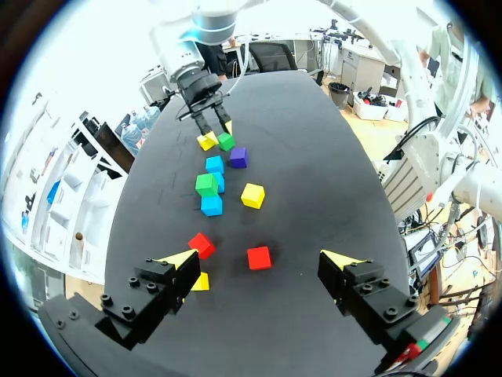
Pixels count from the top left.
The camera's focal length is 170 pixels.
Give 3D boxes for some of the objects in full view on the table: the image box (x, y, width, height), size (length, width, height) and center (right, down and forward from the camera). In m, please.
- purple cube: [230, 147, 18, 21]; [0.034, 0.033, 0.030]; [-0.023, -0.062, 0.346] m

